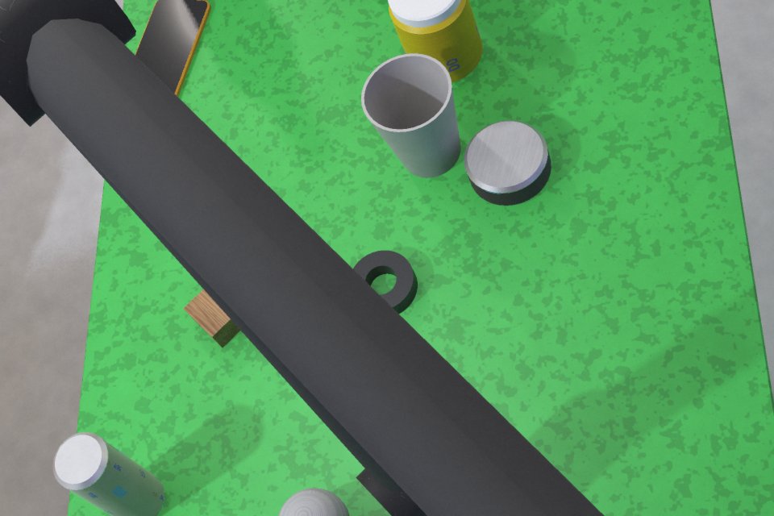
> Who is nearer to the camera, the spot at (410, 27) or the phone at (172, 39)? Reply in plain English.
The spot at (410, 27), by the look of it.
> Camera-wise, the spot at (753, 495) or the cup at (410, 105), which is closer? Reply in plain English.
Pretty sure it's the spot at (753, 495).
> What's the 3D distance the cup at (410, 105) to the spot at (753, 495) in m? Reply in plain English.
Looks like 0.51 m.
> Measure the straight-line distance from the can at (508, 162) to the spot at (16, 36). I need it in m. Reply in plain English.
About 0.75 m apart.
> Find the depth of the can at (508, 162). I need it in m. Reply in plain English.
About 1.25 m from the camera.
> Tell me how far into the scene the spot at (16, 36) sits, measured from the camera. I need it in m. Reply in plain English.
It's roughly 0.56 m from the lens.
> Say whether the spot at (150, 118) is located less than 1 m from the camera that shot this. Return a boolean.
True
